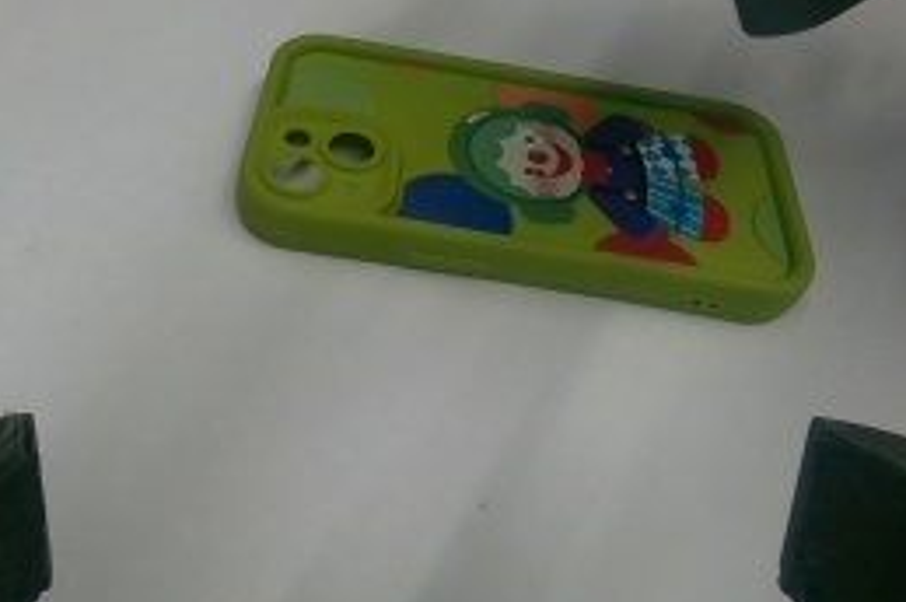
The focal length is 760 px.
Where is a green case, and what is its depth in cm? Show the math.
Pixel: (442, 162)
Edge pixels: (253, 133), (802, 220)
Size in the image = √((802 - 253)² + (220 - 133)²) = 556 px
Actual size ≈ 14.9 cm
Depth = focal length × actual size / size in the image = 760 × 14.9 / 556 = 20.4 cm
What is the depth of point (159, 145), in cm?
21.1
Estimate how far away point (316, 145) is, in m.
0.200
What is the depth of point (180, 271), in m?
0.188
